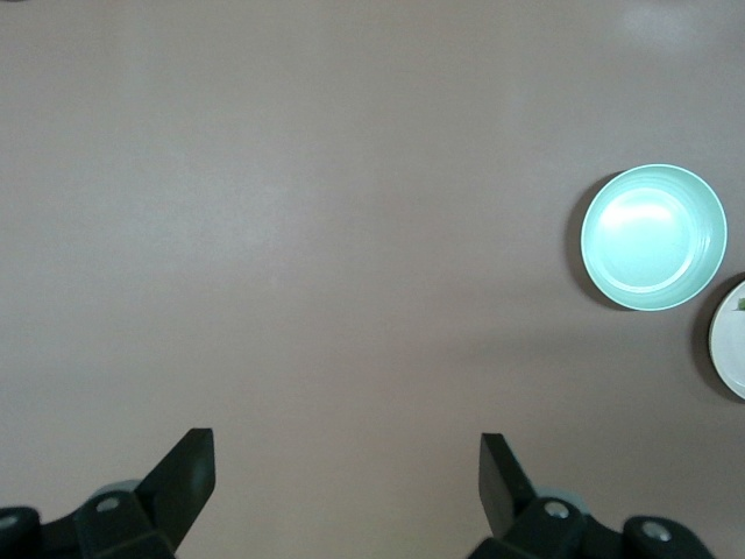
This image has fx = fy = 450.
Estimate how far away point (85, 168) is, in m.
0.625
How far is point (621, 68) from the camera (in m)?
0.612
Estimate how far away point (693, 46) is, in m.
0.609
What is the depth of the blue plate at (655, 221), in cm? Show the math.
Actual size ~ 19.8 cm
Edges: (600, 290), (707, 184)
Apparent size = sqrt((707 - 600)**2 + (290 - 184)**2) = 151 px
Distance from the camera = focal length * actual size / apparent size = 450 * 19.8 / 151 = 59.0 cm
